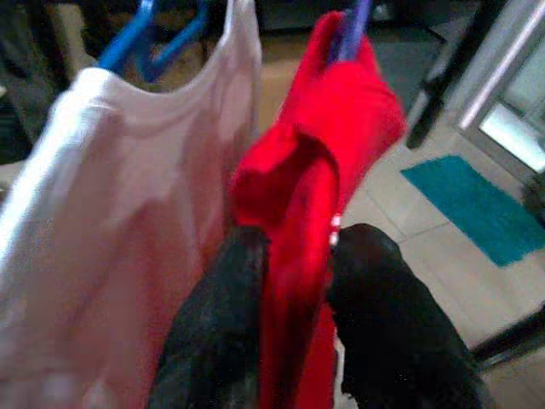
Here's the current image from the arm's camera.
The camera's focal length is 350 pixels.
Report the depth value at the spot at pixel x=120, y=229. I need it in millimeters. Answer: Approximately 115 millimeters.
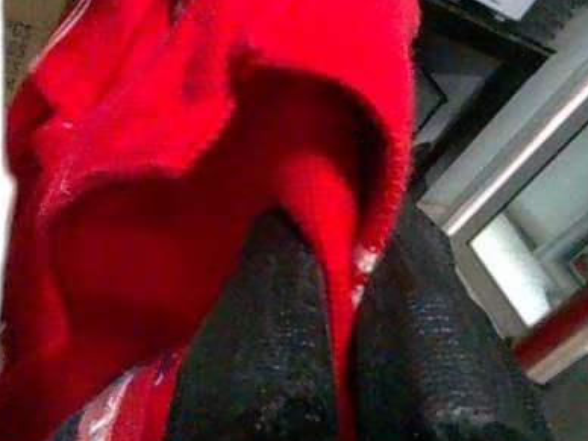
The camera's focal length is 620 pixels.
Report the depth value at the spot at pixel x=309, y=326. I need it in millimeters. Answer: Approximately 65 millimeters.
